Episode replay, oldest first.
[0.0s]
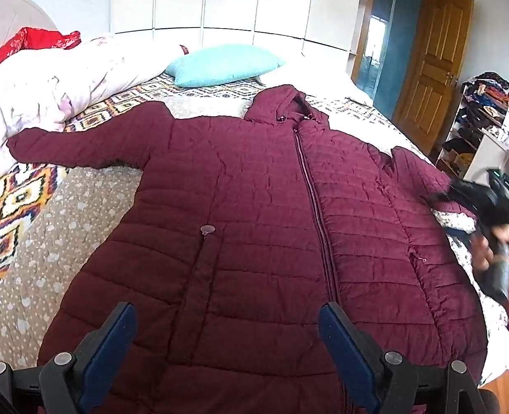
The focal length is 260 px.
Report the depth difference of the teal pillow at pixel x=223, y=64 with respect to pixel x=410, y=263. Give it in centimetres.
approx. 55.5 centimetres
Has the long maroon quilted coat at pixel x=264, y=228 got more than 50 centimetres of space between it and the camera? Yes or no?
no
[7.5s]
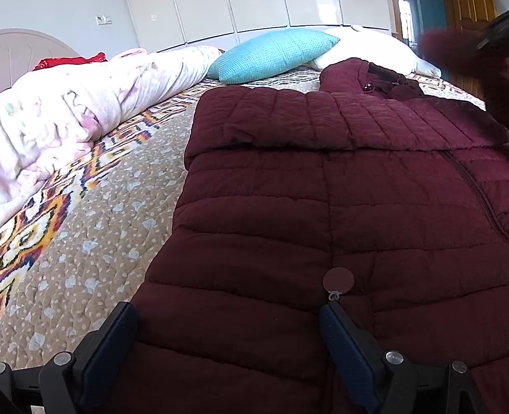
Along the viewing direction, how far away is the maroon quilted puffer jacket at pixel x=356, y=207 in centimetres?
approx. 15.0 centimetres
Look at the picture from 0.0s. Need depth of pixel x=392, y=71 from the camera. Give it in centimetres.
approx. 273.0 centimetres
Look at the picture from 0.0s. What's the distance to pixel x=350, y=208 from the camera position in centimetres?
approx. 35.2 centimetres
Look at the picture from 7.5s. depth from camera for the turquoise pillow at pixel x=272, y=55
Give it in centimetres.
approx. 70.1 centimetres
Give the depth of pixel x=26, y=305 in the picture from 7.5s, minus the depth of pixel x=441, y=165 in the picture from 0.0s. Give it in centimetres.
-190.7 centimetres
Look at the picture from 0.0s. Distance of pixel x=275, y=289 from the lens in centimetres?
approx. 23.5 centimetres
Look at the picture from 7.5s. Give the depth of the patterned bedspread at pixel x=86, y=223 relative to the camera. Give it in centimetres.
approx. 21.6 centimetres
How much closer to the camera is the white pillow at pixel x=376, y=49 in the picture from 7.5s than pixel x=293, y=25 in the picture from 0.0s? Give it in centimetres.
106.3 centimetres
